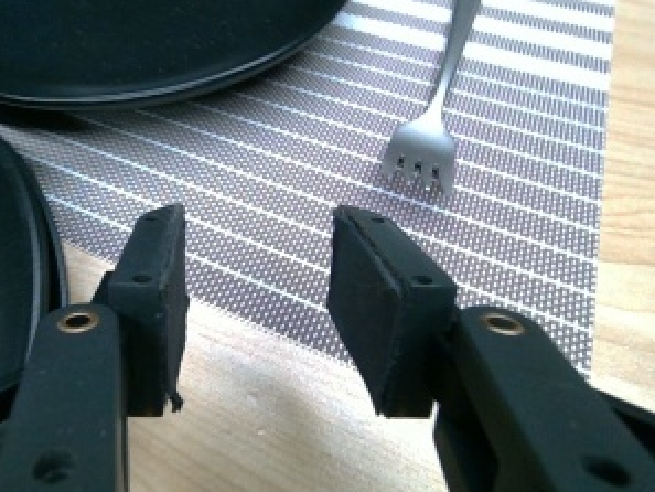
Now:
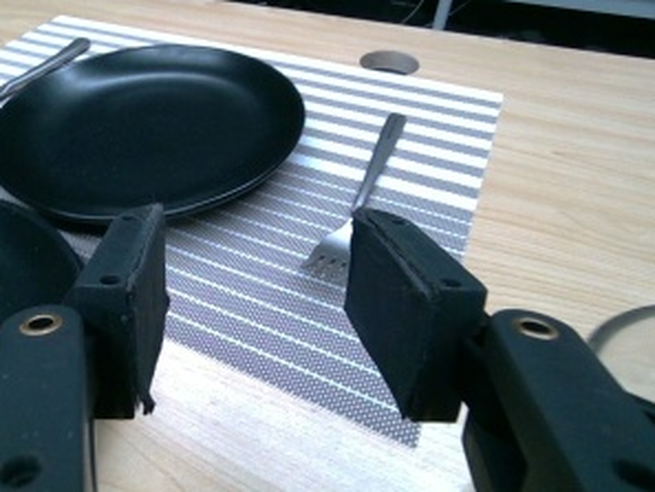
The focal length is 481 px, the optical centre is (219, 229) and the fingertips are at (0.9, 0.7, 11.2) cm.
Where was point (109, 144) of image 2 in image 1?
out of view
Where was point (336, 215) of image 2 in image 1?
[409, 98]
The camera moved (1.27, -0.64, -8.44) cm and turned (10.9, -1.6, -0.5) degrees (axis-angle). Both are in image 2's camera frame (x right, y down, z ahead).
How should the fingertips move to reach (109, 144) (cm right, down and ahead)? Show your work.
Same point in image 1: out of view, so can't triangulate
Depth ≈ 32.9 cm
Right of the camera = (x - centre x) · depth / focal length = (109 - 219) · 32.9 / 481 = -7.5 cm
Down from the camera = (y - centre y) · depth / focal length = (144 - 229) · 32.9 / 481 = -5.8 cm
Offset = (right, down, depth) - fingertips = (-7.5, -5.8, 32.9) - (0.9, 0.7, 11.2) = (-8.4, -6.5, 21.7) cm
Between the fingers? no
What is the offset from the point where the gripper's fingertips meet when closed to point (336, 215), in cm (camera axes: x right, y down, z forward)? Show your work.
Same point in image 1: (409, 98)
Lens distortion: small
Without the rotation = (409, 98) rotated by (-10.9, 1.6, 0.5) degrees = (419, 193)
Shift in x = 419 - 336 = 83 px
Pixels from centre = 419 - 219 = 200 px
Depth = (focal length · move right - pixels from centre · move ahead) / shift = (481 · 1.27 - 200 · (-8.44)) / 83 = (610.87 - (-1688)) / 83 = 2298.87 / 83 = 27.7 cm
Right of the camera = (x - centre x) · depth / focal length = (336 - 219) · 27.7 / 481 = 6.7 cm
Down from the camera = (y - centre y) · depth / focal length = (215 - 229) · 27.7 / 481 = -0.8 cm
Offset = (right, down, depth) - fingertips = (6.7, -0.8, 27.7) - (0.9, 0.7, 11.2) = (5.8, -1.5, 16.5) cm
Between the fingers? no
